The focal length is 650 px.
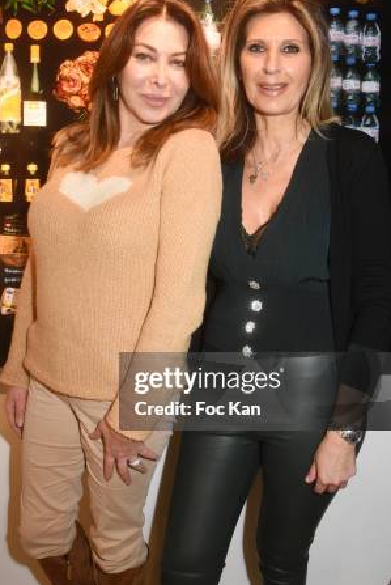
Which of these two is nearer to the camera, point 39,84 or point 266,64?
point 266,64

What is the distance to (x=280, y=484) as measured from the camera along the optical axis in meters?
1.49

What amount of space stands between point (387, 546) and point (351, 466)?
82cm

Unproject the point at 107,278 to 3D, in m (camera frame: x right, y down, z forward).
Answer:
(-0.18, -0.03, 1.35)

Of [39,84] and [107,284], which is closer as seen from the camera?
[107,284]

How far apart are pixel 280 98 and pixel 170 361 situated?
62 centimetres

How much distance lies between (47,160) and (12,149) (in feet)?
0.32

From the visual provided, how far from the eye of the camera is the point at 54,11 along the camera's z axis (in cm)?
164

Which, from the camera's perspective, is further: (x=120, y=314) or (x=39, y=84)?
(x=39, y=84)

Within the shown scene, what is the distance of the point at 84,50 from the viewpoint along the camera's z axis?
1.66 m

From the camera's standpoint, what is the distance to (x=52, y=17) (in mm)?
1639

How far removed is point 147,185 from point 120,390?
0.43 meters

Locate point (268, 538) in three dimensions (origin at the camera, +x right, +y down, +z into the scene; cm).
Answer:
(17, 57, 155)

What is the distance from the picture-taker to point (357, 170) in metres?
1.36

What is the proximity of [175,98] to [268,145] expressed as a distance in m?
0.24

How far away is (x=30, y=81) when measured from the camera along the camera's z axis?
168 cm

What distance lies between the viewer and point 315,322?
1.42 m

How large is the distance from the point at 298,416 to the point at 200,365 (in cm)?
25

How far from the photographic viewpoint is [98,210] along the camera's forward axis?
1.34 metres

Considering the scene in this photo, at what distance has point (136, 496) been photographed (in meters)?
1.49

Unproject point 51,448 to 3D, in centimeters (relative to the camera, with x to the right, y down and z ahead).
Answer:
(-33, 36, 151)
